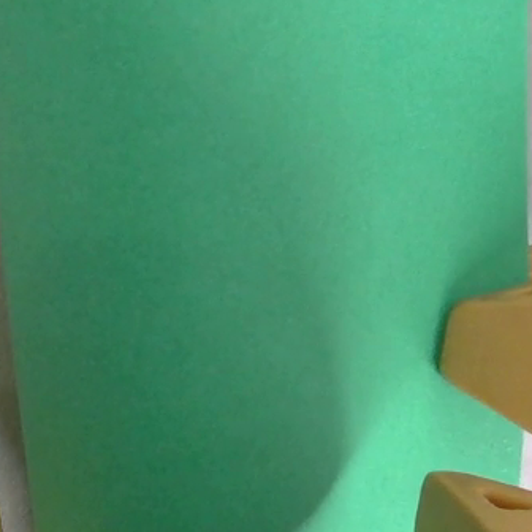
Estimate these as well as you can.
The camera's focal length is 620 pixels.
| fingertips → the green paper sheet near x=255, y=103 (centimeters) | 6.0 |
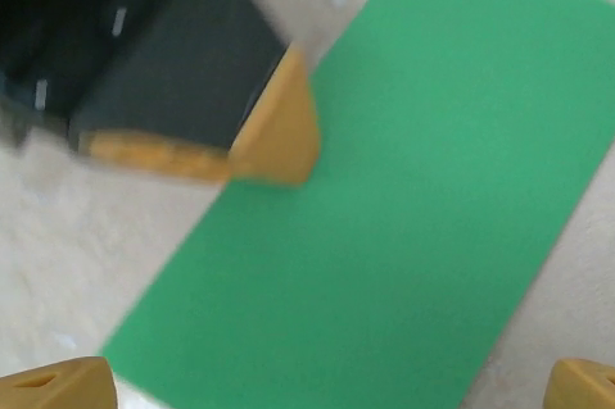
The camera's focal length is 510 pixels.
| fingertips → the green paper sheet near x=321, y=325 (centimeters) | 7.7 |
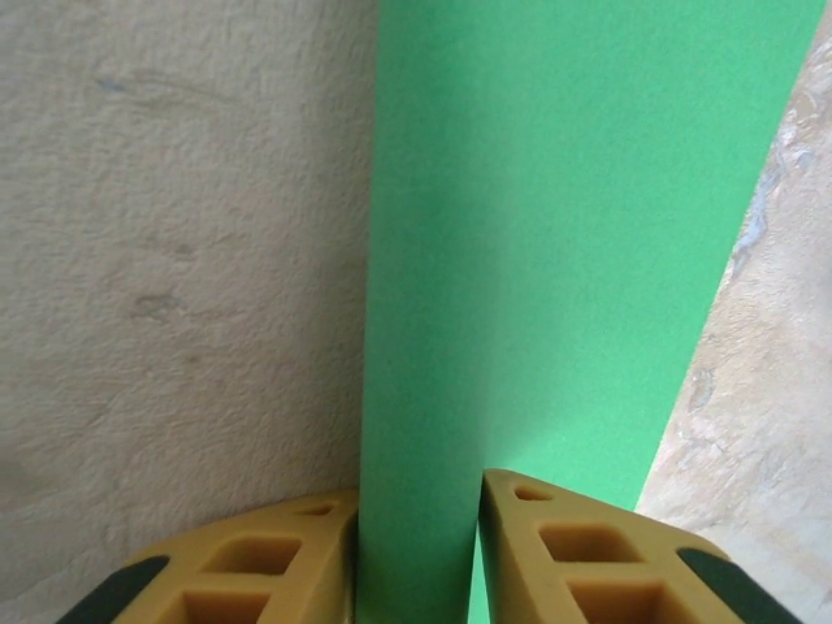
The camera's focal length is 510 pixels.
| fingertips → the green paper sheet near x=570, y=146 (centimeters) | 6.5 |
